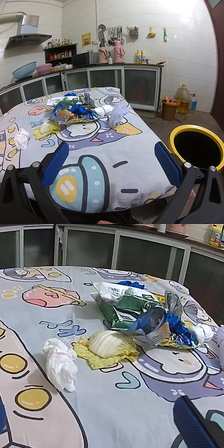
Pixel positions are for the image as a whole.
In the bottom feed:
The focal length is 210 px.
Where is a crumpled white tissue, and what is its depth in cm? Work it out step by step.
Pixel: (60, 364)
Endpoints: (45, 366), (75, 364)
Size in pixels = sqrt((75 - 45)^2 + (366 - 364)^2) = 30 px
Actual size: about 4.1 cm
Depth = focal length * actual size / size in pixels = 210 * 4.1 / 30 = 28.7 cm
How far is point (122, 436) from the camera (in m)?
0.22
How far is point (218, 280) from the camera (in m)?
1.19
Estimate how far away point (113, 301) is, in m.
0.43
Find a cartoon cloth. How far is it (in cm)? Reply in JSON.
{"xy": [123, 417], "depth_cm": 24.0}
